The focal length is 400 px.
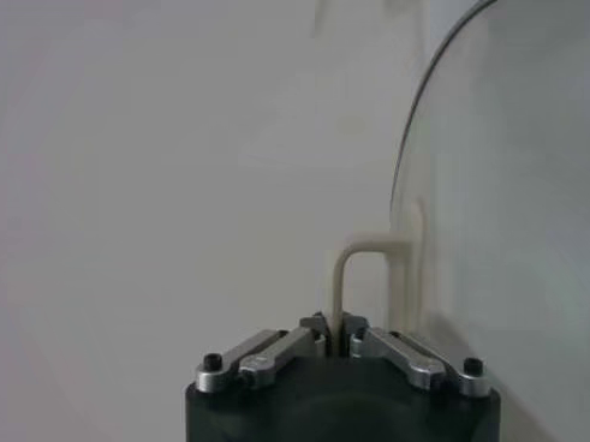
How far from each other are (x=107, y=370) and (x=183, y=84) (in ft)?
1.380

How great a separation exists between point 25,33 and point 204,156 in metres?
0.293

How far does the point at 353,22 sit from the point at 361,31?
0.054ft

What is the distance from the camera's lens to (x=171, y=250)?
0.566 meters

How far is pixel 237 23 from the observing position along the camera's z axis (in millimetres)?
553

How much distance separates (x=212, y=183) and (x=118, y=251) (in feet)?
0.534

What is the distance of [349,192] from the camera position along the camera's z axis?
22.05 inches

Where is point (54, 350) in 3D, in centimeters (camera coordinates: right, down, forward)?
(-34.0, 18.3, 57.5)

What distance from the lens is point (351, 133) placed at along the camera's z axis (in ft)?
1.840

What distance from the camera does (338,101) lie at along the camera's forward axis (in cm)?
55.9

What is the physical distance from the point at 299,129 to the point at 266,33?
14.1cm

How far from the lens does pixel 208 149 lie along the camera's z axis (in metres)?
0.562

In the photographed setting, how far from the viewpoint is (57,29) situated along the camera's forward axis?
0.556 m

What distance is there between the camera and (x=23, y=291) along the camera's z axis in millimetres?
570

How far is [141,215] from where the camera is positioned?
22.22 inches

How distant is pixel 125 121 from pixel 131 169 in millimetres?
68

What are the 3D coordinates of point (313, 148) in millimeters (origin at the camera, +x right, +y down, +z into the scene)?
(26, -103, 561)

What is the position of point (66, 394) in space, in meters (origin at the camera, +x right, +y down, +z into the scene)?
(-0.326, 0.248, 0.579)
